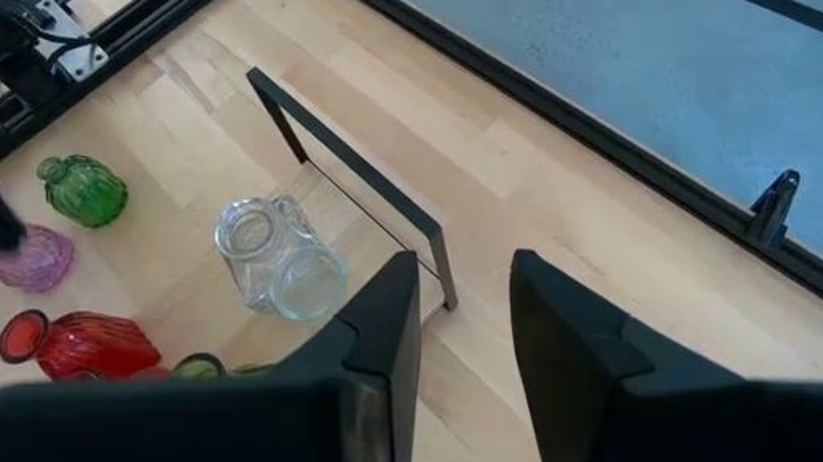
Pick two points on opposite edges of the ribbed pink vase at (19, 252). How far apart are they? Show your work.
Actual size ≈ 6.3 cm
Edge pixels: (4, 282), (33, 225)
Size in pixels = √((33 − 4)² + (282 − 225)²) = 64 px
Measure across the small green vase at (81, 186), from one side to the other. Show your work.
Actual size ≈ 6.3 cm
Edge pixels: (66, 214), (95, 161)
Size in pixels = √((95 − 66)² + (214 − 161)²) = 60 px
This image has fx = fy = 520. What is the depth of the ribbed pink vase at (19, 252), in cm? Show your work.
Distance from the camera = focal length × actual size ÷ size in pixels = 520 × 6.3 ÷ 64 = 51.2 cm
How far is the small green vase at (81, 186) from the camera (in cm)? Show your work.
Distance from the camera = focal length × actual size ÷ size in pixels = 520 × 6.3 ÷ 60 = 54.6 cm
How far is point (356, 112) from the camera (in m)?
0.588
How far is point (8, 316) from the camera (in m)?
0.535
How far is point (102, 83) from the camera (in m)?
0.675
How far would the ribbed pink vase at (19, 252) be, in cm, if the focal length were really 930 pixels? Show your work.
Distance from the camera = focal length × actual size ÷ size in pixels = 930 × 6.3 ÷ 64 = 91.5 cm
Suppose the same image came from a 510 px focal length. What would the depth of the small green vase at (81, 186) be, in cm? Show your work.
Distance from the camera = focal length × actual size ÷ size in pixels = 510 × 6.3 ÷ 60 = 53.5 cm
